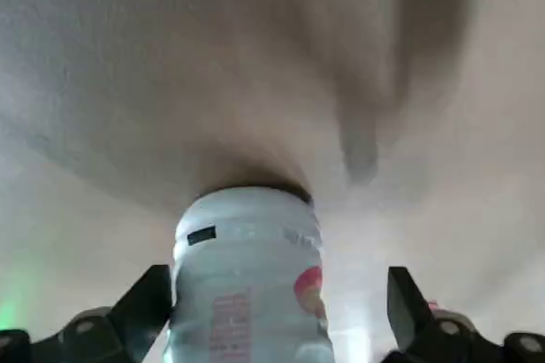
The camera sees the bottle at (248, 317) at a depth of 11.7 centimeters.
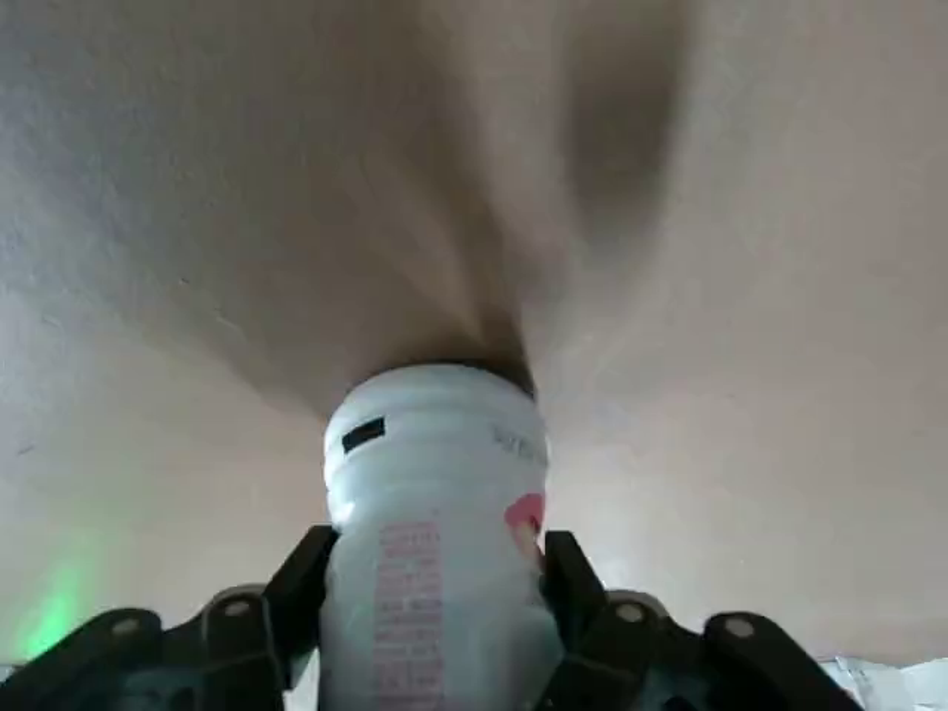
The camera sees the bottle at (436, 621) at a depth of 10.6 centimeters.
